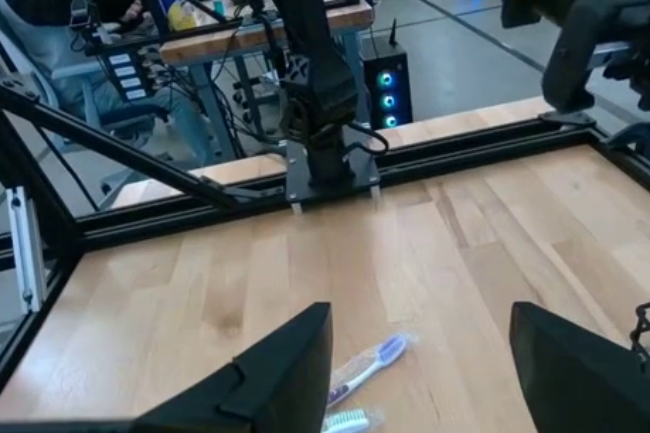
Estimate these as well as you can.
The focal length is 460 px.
What is the two-direction offset between the gripper axis and the toothbrush near x=391, y=348, in meters? Number only. Positive means right and up.
(-0.005, -0.169)

How far should I advance the hand so its fingertips are level with the toothbrush near x=391, y=348, in meters? Number only.
0.244

